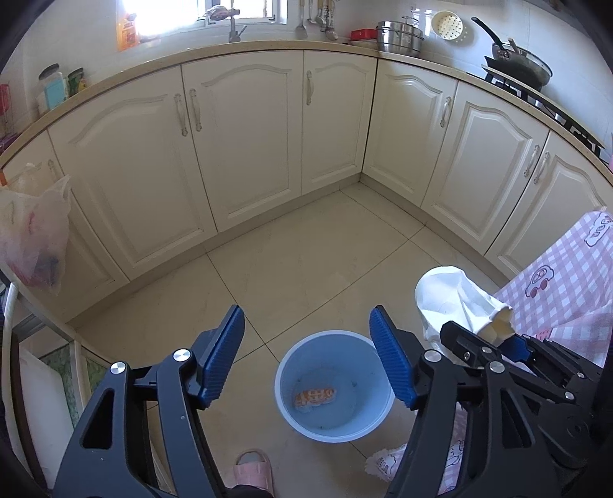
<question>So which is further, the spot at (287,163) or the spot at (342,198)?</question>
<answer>The spot at (342,198)</answer>
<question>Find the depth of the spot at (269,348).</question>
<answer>71 centimeters</answer>
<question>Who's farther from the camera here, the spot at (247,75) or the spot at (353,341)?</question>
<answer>The spot at (247,75)</answer>
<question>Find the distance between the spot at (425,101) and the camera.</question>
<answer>77 centimeters</answer>
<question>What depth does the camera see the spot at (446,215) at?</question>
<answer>98 centimeters</answer>
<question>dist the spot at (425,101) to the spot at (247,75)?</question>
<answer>72 centimeters</answer>
